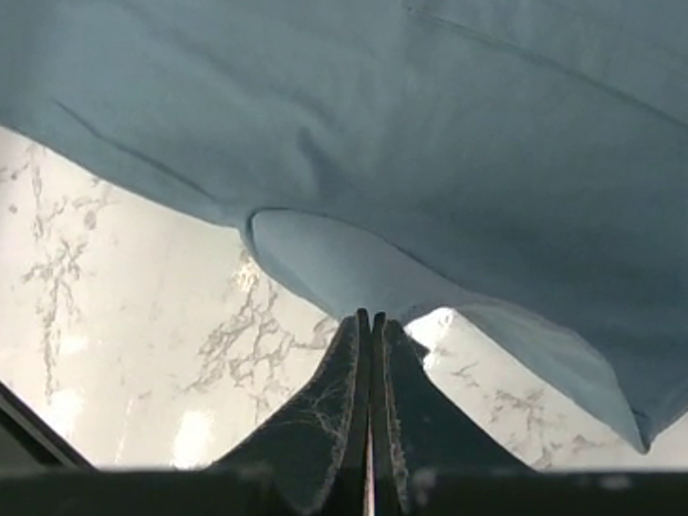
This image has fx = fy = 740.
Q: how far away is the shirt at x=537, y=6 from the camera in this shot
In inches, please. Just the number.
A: 13.1
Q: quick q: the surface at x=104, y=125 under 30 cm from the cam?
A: no
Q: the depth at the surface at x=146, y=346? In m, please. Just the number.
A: 0.507
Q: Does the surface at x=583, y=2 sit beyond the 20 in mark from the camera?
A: no
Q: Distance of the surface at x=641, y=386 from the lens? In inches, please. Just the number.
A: 12.6
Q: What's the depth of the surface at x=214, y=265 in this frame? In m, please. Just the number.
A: 0.465
